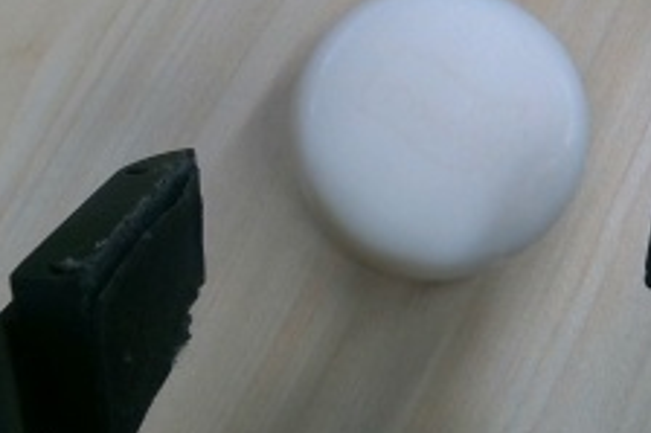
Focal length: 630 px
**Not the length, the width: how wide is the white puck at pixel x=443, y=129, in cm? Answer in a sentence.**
The width of the white puck at pixel x=443, y=129 is 6.1 cm.

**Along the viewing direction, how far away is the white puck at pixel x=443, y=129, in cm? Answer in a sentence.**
From where the picture was taken, the white puck at pixel x=443, y=129 is about 13.0 cm away.

